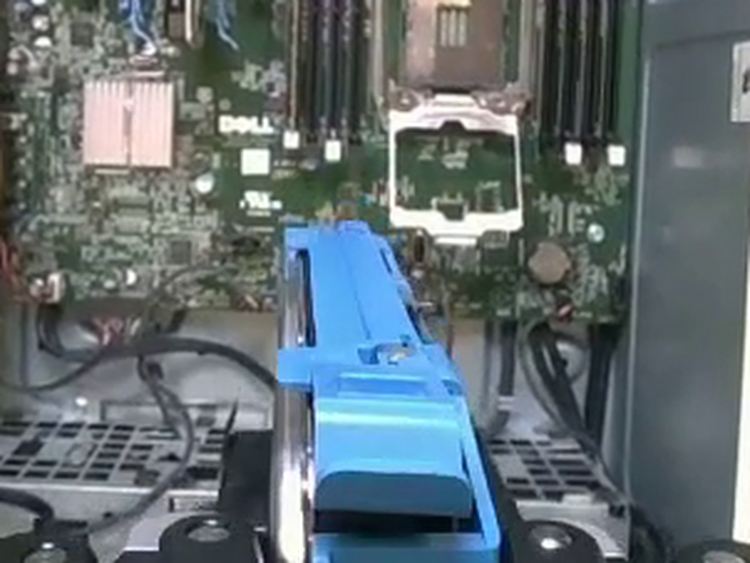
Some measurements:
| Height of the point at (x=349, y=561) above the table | 404 millimeters |
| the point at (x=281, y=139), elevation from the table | 22 millimeters |
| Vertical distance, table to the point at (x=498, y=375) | 0 millimeters |
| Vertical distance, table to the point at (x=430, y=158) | 22 millimeters |
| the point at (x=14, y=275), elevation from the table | 24 millimeters |
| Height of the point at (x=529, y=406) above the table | 0 millimeters |
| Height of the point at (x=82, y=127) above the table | 20 millimeters |
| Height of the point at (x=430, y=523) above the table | 400 millimeters |
